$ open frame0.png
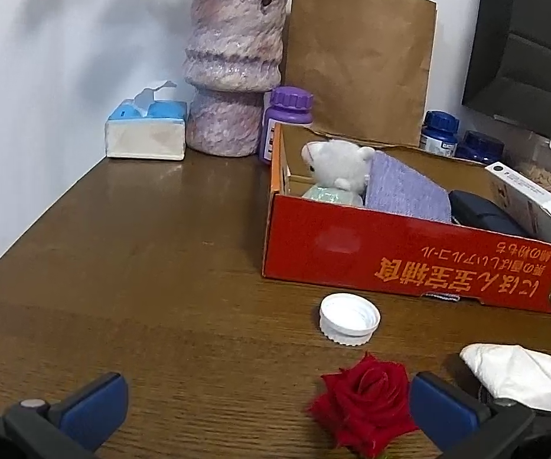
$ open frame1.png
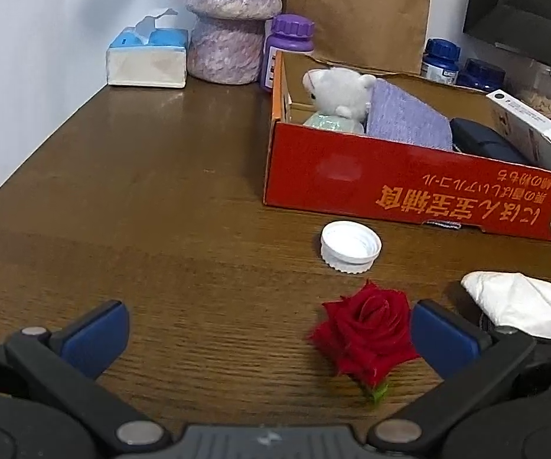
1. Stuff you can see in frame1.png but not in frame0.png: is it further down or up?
down
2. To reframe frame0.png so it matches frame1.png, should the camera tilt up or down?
down
